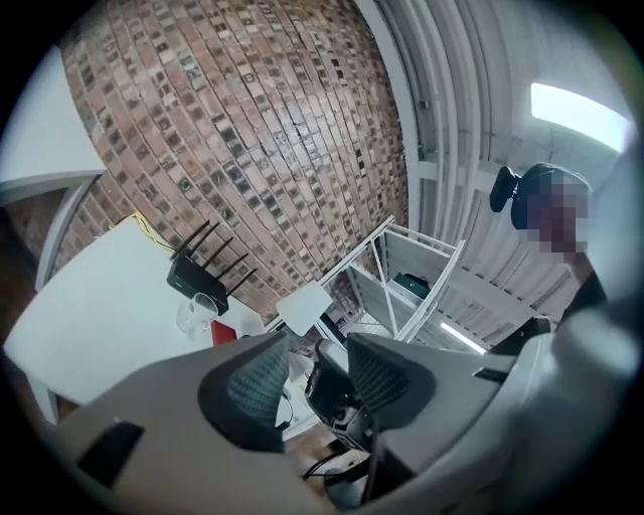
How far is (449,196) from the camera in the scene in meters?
1.167

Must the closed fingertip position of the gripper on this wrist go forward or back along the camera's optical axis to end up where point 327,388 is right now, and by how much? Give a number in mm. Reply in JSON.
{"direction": "forward", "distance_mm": 82}

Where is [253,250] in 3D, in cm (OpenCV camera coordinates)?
(-33.4, -1.8, 73.4)

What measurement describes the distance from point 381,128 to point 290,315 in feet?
4.170

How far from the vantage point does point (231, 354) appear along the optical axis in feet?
0.213

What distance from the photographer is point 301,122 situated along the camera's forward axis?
1.917ft

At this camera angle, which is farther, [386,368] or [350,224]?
[350,224]

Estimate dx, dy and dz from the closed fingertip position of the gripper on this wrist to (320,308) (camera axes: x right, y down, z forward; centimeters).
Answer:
(-0.3, 14.7, 43.6)

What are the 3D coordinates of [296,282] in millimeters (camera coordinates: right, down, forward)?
(-151, 184, 989)

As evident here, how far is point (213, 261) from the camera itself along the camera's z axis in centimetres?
63.5

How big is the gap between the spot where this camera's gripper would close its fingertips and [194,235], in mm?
593

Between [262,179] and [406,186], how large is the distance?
4.300 ft

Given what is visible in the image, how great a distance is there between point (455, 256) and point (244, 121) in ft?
4.337

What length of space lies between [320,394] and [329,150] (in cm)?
95.5

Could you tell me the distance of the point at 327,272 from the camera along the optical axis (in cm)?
112.5

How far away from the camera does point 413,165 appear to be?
120.6 centimetres

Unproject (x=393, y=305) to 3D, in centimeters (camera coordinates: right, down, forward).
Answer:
(48.3, 33.0, 89.8)

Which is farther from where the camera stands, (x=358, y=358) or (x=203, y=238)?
(x=203, y=238)

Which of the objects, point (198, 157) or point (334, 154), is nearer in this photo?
point (198, 157)

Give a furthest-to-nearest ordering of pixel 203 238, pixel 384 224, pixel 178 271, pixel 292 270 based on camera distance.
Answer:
pixel 384 224
pixel 292 270
pixel 203 238
pixel 178 271

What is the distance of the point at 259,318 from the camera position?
86.2cm

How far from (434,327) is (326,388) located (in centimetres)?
436.8

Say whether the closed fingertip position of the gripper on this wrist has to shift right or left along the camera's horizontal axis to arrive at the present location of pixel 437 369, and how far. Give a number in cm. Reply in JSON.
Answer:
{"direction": "right", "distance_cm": 4.2}

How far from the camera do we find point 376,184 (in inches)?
40.98

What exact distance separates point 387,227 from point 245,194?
1.114 m

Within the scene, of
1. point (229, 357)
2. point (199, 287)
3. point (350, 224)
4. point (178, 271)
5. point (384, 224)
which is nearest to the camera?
point (229, 357)

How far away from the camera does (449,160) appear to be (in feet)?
3.162
